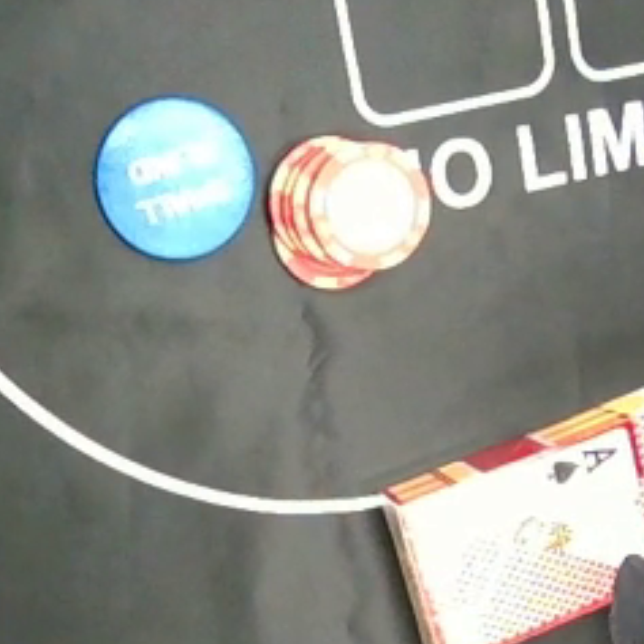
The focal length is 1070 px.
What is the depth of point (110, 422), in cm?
34.4
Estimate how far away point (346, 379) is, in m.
0.36
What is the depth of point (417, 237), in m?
0.34
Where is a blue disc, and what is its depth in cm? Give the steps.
Pixel: (177, 180)
Edges: (175, 99), (175, 259)
Size in the image = 259 - 99 = 160 px
True size ~ 4.8 cm
Depth = focal length * true size / size in the image = 1070 * 4.8 / 160 = 32.1 cm
